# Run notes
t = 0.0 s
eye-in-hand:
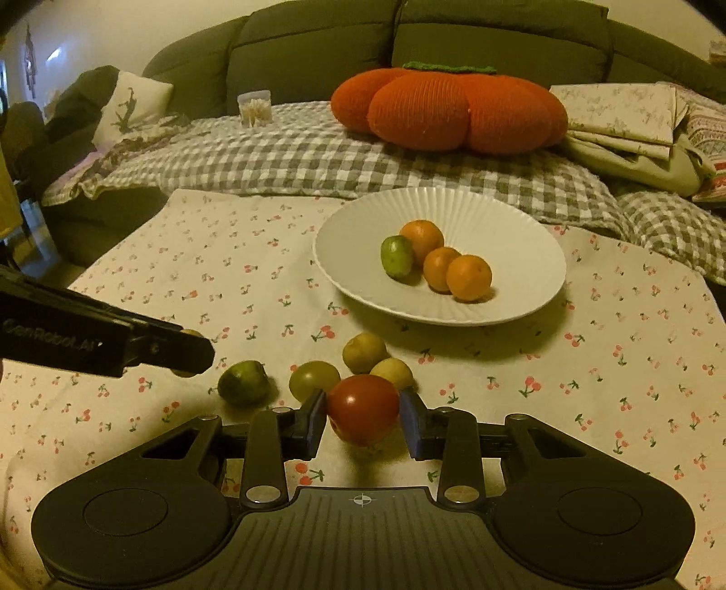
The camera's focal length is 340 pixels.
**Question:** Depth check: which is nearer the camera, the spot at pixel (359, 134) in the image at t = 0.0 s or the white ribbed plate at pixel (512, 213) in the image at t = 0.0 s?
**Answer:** The white ribbed plate at pixel (512, 213) in the image at t = 0.0 s

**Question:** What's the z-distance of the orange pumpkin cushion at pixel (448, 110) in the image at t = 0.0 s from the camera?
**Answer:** 13.2 inches

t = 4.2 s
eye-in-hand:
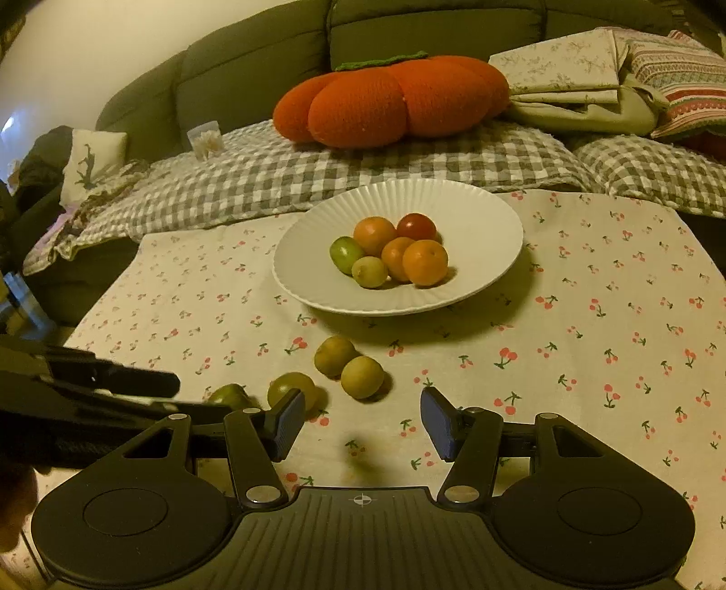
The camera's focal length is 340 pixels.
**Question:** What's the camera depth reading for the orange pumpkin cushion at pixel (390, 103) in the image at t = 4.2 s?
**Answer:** 13.5 inches

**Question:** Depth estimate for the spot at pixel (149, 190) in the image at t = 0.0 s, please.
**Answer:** 21.3 inches

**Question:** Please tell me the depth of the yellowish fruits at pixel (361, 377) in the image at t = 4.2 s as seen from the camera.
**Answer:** 7.9 inches

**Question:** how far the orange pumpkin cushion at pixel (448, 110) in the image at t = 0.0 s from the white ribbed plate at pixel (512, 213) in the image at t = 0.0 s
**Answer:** 5.9 inches

